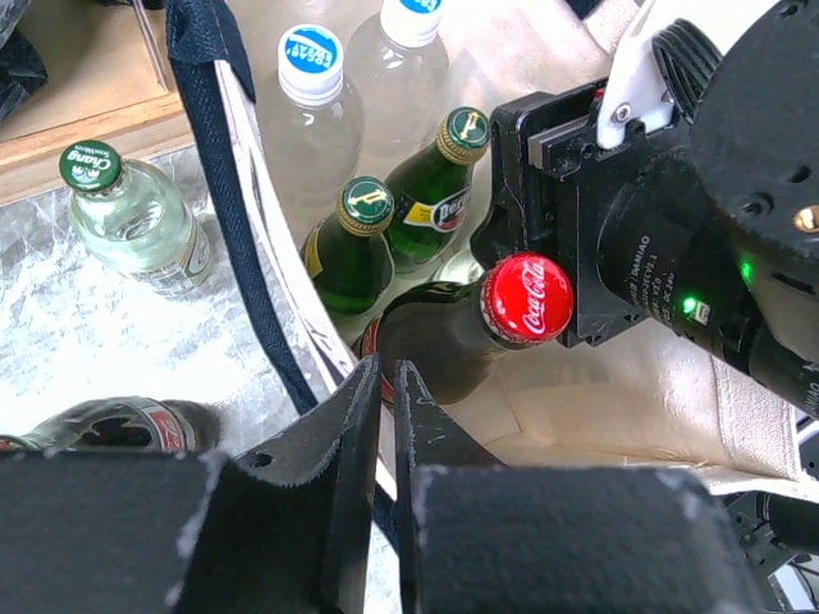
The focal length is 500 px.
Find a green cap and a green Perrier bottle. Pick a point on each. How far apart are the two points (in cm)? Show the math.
Green cap: at (90, 163), depth ≈ 23.9 cm
Green Perrier bottle: at (430, 186), depth ≈ 30.6 cm
Offset in the image plane ≈ 16.7 cm
Depth offset = 30.6 − 23.9 = 6.7 cm
Straight-line distance = √(offset in the image plane² + depth offset²) = √(16.7² + 6.7²) = 18.0 cm
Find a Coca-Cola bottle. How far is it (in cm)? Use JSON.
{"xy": [453, 329], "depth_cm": 18.6}
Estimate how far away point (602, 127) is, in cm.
15.1
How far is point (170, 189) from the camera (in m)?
0.295
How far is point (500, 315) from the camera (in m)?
0.145
